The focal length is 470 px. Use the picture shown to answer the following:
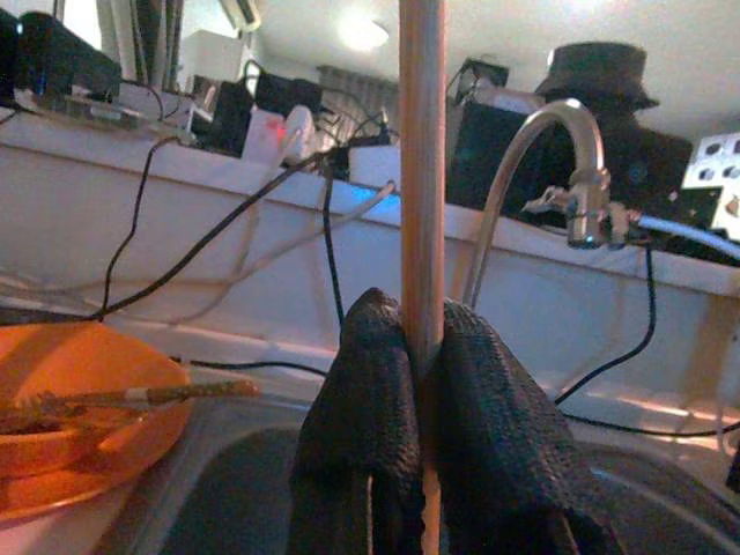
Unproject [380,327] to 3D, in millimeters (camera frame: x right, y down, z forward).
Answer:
(2, 8, 80)

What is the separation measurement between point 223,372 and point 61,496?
0.746 feet

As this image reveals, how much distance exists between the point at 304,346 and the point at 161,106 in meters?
0.36

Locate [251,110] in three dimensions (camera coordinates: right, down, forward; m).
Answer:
(-0.134, -0.191, 0.533)

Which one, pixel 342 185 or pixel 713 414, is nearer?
pixel 342 185

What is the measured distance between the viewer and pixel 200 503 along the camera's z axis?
332 millimetres

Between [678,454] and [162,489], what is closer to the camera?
[162,489]

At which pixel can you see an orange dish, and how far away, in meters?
(83,359), 0.392 meters

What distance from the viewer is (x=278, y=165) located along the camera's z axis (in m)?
0.49

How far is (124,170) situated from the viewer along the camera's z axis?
1.549 ft

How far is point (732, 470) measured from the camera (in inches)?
18.98

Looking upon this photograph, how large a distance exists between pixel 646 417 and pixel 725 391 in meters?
0.10

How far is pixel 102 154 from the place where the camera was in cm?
46.2

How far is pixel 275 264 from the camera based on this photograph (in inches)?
19.93

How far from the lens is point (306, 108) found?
0.51 meters

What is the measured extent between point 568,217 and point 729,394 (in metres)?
0.37

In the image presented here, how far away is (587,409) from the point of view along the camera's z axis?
58.2 centimetres

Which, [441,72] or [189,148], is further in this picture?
[189,148]
